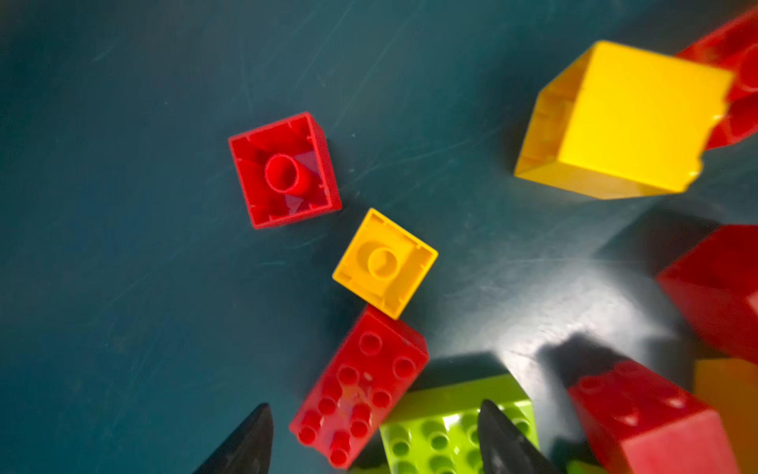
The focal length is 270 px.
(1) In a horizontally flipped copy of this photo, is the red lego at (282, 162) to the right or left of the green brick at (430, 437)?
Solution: right
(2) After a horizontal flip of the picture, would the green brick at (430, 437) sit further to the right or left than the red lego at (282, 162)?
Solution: left
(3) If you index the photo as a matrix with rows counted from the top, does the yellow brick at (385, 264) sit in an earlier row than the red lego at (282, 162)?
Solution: no
